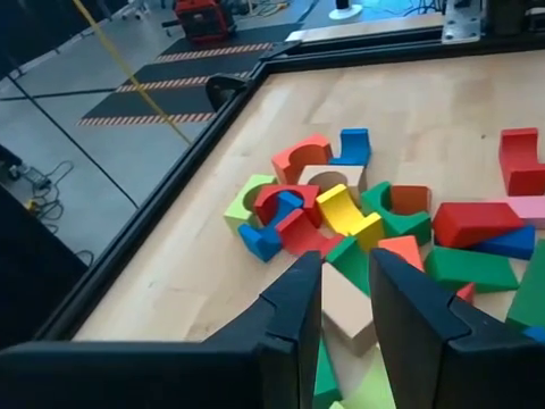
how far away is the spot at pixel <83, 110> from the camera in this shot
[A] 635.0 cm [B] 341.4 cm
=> B
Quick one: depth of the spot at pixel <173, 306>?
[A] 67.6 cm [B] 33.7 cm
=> B
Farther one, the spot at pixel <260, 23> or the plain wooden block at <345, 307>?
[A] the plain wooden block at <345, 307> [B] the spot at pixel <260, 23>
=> B
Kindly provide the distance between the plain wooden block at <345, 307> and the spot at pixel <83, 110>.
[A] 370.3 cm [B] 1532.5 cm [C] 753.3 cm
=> A
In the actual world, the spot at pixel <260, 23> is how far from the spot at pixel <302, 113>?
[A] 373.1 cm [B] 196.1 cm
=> A
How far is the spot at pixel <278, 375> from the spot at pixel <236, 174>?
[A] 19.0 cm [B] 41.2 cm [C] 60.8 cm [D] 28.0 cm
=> B
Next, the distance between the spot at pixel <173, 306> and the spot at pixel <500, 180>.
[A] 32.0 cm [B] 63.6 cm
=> A
